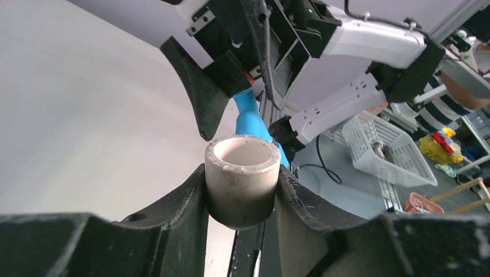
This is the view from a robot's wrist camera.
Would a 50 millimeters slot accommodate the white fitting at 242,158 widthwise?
Yes
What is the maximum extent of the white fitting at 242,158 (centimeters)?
4.5
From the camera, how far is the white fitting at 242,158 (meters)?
0.119
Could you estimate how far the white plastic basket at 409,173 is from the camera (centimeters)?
85.2
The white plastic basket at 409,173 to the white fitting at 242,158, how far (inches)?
36.7
